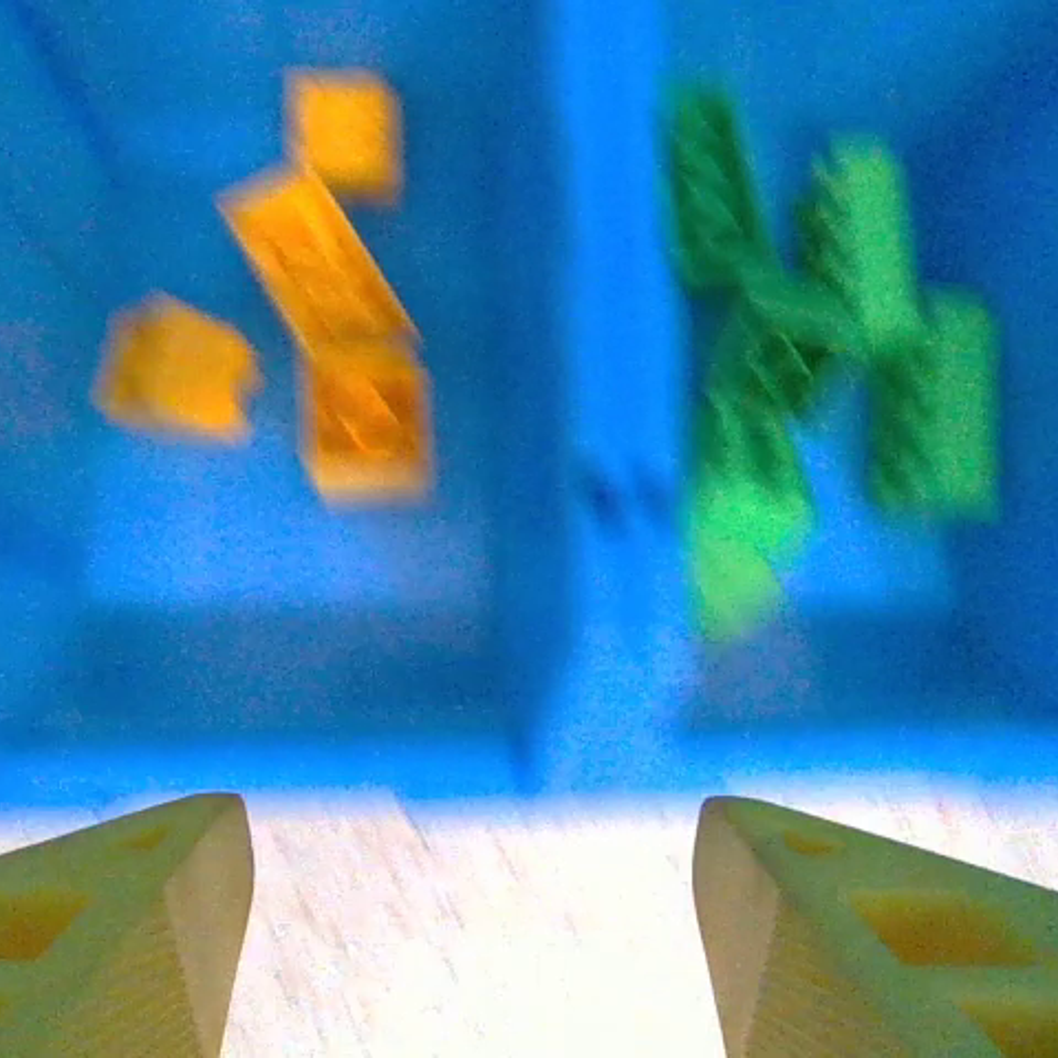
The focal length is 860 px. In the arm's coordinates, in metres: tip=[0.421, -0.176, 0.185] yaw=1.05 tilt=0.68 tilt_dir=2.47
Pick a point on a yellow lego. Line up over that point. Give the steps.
Yellow lego: pixel (342, 111)
Spot straight below the gripper: (414, 765)
Gap right in the image ≈ -0.025 m
Gap up in the image ≈ 0.198 m
Image right, in the arm's axes = (cos(yaw), sin(yaw)) = (cos(1.05), sin(1.05)) = (0.498, 0.867)
Image up, in the arm's axes = (-sin(yaw), cos(yaw)) = (-0.867, 0.498)
Move = gap right * image right + gap up * image up = -0.025 * (0.498, 0.867) + 0.198 * (-0.867, 0.498) = (-0.184, 0.077) m
Target = tip + move = (0.421, -0.176) + (-0.184, 0.077) = (0.237, -0.099) m
Length of the move = sqrt((-0.184)^2 + 0.077^2) = 0.199 m
Lined up before the move (within 0.02 m)? 0.199 >= 0.02, so no
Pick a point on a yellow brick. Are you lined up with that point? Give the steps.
Yellow brick: pixel (322, 281)
Spot straight below the gripper: (414, 765)
Gap right in the image ≈ -0.028 m
Gap up in the image ≈ 0.139 m
Image right, in the arm's axes = (cos(yaw), sin(yaw)) = (cos(1.05), sin(1.05)) = (0.498, 0.867)
Image up, in the arm's axes = (-sin(yaw), cos(yaw)) = (-0.867, 0.498)
Move = gap right * image right + gap up * image up = -0.028 * (0.498, 0.867) + 0.139 * (-0.867, 0.498) = (-0.134, 0.045) m
Target = tip + move = (0.421, -0.176) + (-0.134, 0.045) = (0.287, -0.131) m
Length of the move = sqrt((-0.134)^2 + 0.045^2) = 0.141 m
Lined up (within 0.02 m)? 0.141 >= 0.02, so no
